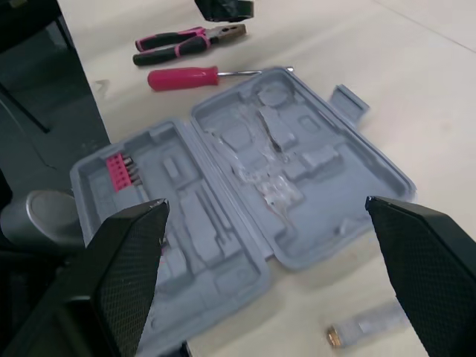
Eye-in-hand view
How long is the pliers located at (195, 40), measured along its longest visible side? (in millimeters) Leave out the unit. 157
